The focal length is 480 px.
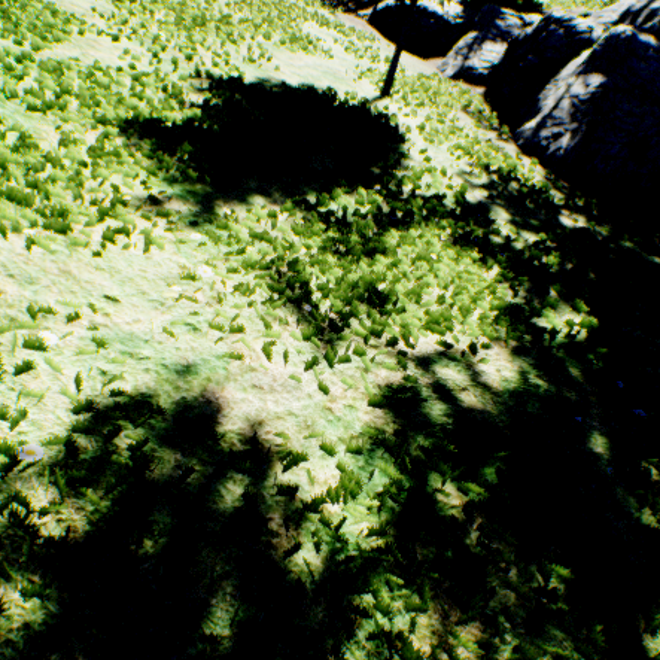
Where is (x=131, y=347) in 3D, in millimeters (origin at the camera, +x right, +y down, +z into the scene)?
(-999, 102, 2426)

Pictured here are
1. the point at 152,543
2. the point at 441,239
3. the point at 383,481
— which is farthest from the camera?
the point at 441,239

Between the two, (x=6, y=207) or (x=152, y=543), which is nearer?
(x=152, y=543)

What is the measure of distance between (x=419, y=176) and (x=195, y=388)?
4152 millimetres

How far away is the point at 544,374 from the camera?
3.29 m

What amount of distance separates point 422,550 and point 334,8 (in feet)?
53.9

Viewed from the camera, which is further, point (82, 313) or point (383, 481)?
point (82, 313)

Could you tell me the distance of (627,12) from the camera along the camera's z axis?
926 cm

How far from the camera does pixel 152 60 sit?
6.09m

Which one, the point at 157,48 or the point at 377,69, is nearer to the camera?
the point at 157,48

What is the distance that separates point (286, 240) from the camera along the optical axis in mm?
3722

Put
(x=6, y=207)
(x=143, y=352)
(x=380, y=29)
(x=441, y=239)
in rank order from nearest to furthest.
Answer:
(x=143, y=352) < (x=6, y=207) < (x=441, y=239) < (x=380, y=29)

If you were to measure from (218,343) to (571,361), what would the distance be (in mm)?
2576

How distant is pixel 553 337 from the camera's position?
367 centimetres

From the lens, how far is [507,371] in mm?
3201

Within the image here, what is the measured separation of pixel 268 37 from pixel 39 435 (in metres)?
8.95

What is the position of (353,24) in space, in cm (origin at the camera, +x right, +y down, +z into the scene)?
(65, -793, 1352)

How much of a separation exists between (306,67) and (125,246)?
259 inches

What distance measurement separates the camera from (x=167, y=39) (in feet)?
23.0

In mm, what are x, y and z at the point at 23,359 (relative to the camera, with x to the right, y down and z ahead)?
(-1343, 141, 2104)

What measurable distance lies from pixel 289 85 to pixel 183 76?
5.12 ft

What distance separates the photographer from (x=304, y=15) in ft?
38.7

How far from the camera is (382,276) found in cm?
362
